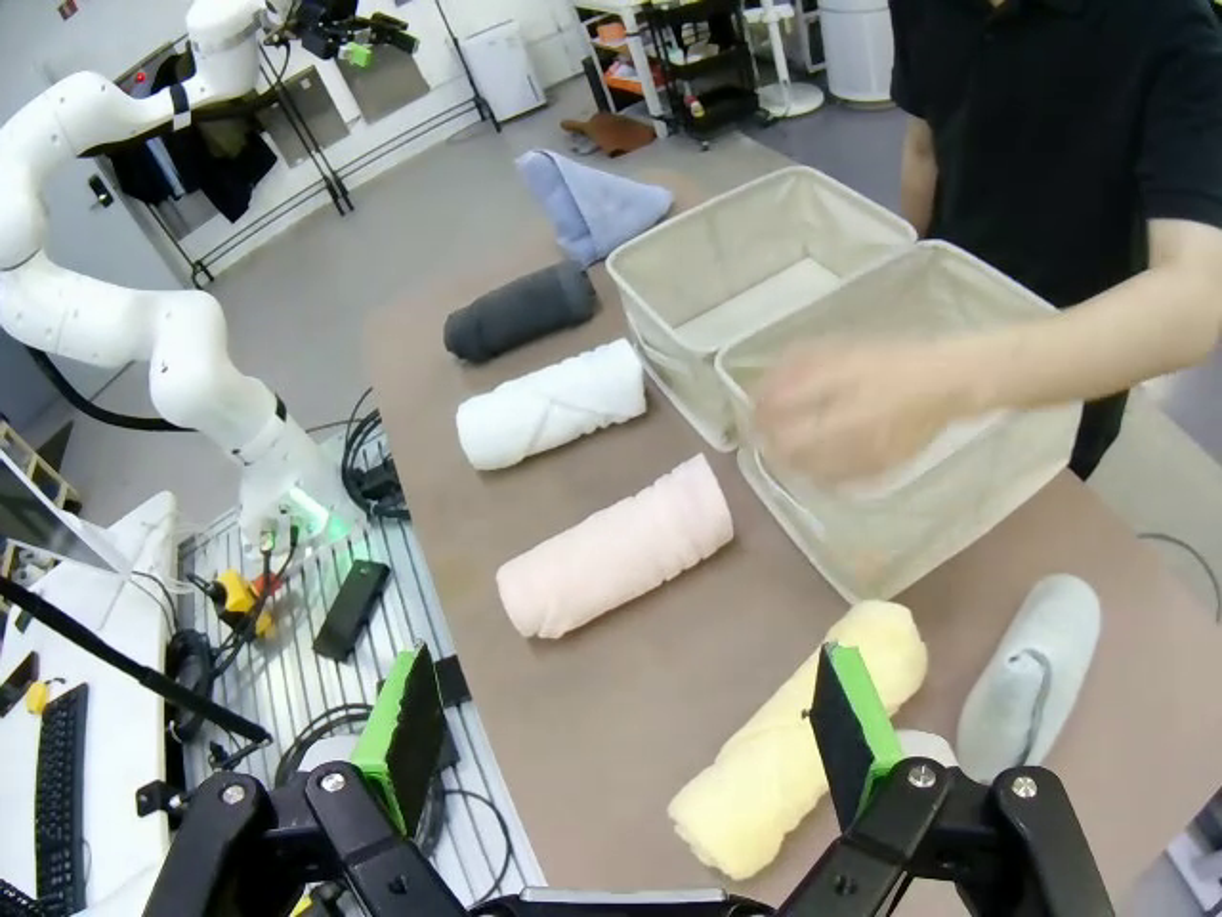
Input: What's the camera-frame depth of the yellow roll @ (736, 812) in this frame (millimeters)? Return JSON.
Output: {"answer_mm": 419}
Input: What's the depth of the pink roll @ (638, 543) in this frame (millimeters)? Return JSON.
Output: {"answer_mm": 591}
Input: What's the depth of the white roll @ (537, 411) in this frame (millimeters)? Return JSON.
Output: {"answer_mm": 732}
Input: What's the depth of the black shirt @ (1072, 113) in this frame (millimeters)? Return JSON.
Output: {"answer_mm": 462}
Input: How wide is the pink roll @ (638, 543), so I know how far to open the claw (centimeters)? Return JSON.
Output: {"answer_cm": 8}
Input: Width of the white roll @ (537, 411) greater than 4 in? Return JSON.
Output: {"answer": false}
